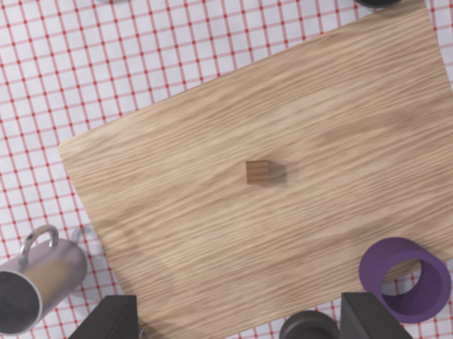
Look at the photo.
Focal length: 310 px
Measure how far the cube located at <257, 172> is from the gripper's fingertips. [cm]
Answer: 29.9
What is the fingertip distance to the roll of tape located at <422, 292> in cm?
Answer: 42.1
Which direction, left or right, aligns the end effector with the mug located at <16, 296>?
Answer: left
